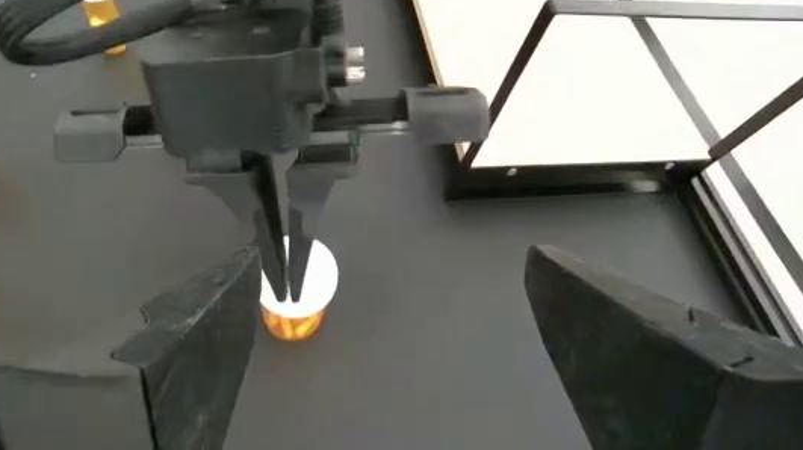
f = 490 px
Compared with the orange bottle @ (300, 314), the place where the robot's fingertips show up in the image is higher.
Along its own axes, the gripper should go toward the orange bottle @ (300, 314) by 1.4 in to the left and 4.1 in down.
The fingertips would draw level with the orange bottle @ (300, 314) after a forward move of 4.9 in.
